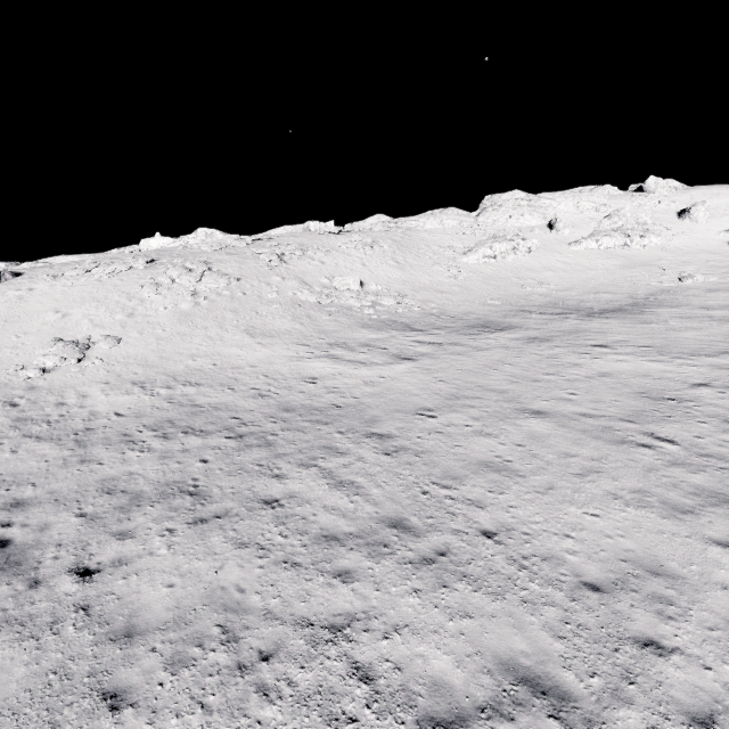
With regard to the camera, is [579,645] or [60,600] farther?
[60,600]

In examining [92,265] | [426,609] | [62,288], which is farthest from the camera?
[92,265]

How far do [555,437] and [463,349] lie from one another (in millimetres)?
10058

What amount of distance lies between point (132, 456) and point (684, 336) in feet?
96.6

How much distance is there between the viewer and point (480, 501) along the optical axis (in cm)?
999

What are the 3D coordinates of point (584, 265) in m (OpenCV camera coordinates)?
(26.38, -11.79, 43.62)

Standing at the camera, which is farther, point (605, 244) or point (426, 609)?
point (605, 244)

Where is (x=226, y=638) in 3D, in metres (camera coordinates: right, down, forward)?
(-2.54, 5.03, 6.70)

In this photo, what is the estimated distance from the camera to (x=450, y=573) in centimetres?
793

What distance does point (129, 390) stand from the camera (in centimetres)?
1862

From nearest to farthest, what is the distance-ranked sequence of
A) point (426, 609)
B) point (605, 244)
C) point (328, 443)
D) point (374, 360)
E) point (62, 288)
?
point (426, 609)
point (328, 443)
point (374, 360)
point (62, 288)
point (605, 244)

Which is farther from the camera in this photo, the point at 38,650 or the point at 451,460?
the point at 451,460

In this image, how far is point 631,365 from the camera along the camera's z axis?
18.6 metres

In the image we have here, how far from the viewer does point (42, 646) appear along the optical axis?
263 inches

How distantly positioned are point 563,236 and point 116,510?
58.7m

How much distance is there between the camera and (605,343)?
21.8 meters

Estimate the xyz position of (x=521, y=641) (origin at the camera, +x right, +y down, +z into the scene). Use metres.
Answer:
(2.86, 5.06, 6.66)

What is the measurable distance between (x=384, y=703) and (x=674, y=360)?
2110cm

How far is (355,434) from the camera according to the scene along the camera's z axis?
13359 mm

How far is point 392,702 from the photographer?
19.0 ft

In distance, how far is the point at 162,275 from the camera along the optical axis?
110 ft

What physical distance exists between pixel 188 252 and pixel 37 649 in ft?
134

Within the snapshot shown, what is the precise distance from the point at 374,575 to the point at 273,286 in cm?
2819
